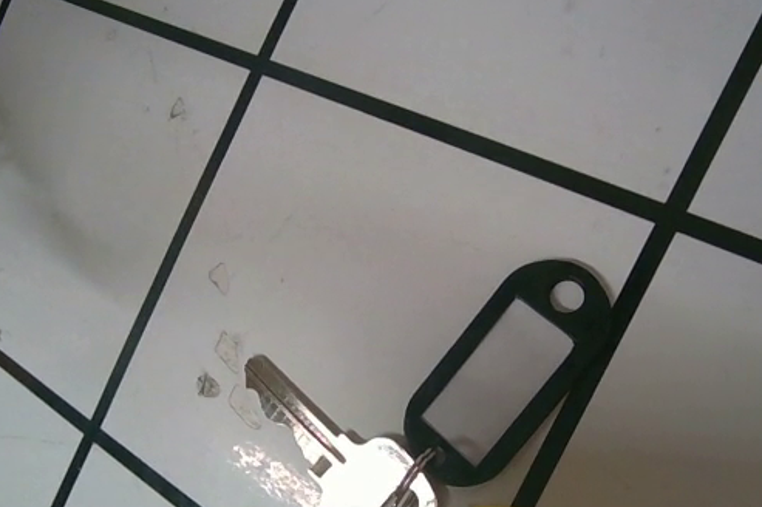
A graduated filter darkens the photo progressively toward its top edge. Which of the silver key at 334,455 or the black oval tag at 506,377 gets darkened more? The black oval tag
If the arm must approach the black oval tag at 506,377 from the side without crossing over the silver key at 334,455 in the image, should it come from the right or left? Right
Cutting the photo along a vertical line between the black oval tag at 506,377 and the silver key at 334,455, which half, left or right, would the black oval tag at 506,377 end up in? Right
